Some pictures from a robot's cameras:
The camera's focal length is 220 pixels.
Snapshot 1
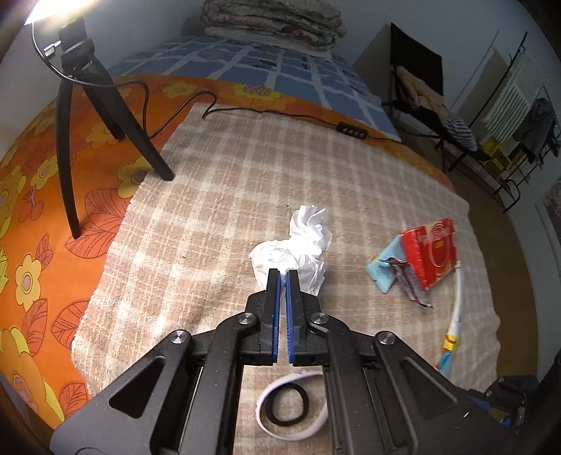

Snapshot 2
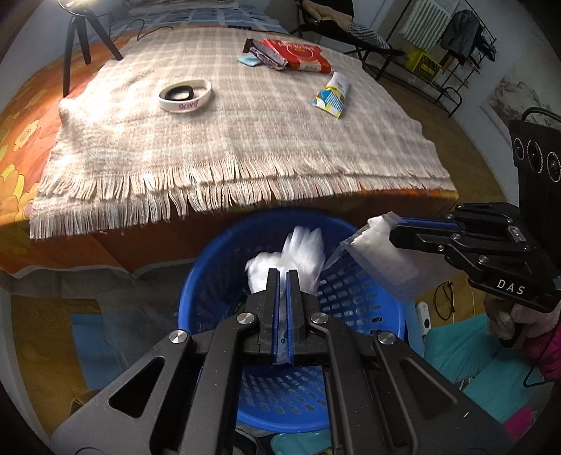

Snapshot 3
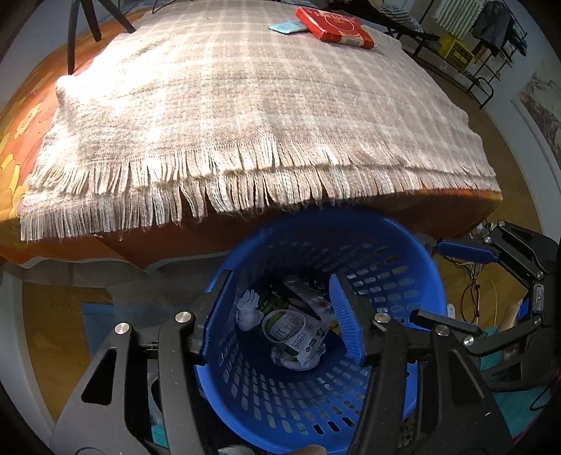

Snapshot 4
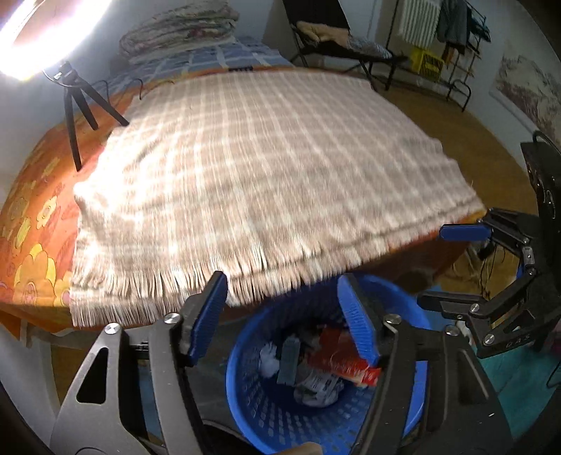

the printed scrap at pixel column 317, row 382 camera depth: 29 centimeters.
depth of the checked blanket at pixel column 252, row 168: 24 centimeters.
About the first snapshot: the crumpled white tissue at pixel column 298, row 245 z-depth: 15 centimeters.
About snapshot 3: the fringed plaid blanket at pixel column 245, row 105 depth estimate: 14 centimeters.
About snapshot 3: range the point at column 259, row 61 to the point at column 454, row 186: 24 centimeters.
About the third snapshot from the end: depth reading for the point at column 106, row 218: 13 centimeters.
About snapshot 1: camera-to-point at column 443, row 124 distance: 71 centimeters.
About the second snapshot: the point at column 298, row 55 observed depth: 30 centimeters.
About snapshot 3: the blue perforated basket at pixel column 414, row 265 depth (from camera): 20 centimeters.
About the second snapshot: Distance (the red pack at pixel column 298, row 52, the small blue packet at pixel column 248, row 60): 10 centimeters.
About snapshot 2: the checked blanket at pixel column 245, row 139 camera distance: 20 centimeters.
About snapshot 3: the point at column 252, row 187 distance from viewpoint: 12 centimeters.
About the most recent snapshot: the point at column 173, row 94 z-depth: 37 centimeters.
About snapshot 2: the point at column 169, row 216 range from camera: 15 centimeters.
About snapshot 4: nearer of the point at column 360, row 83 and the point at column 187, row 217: The point at column 187, row 217.
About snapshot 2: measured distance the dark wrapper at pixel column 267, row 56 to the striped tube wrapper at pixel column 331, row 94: 12 centimeters.
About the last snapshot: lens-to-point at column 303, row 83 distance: 44 centimeters.
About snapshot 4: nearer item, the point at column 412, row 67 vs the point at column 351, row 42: The point at column 351, row 42.
